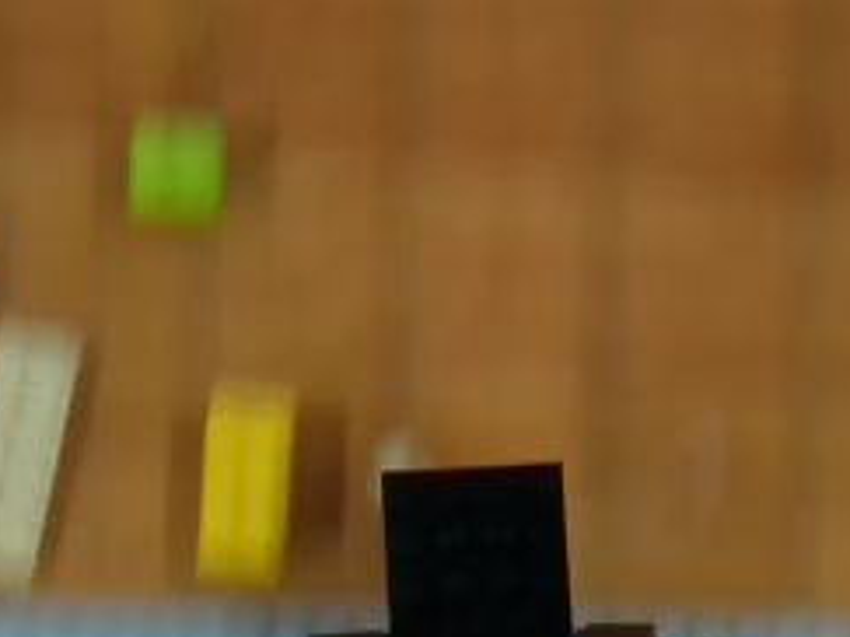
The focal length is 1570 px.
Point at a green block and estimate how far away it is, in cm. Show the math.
Location: (180, 138)
Endpoints: (176, 117), (176, 225)
Span in pixels = 225 - 117 = 108 px
Actual span ≈ 2.1 cm
Depth = focal length · actual span / span in pixels = 1570 · 2.1 / 108 = 30.5 cm
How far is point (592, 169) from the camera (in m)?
0.300
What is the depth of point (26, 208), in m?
0.304
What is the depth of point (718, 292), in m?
0.300
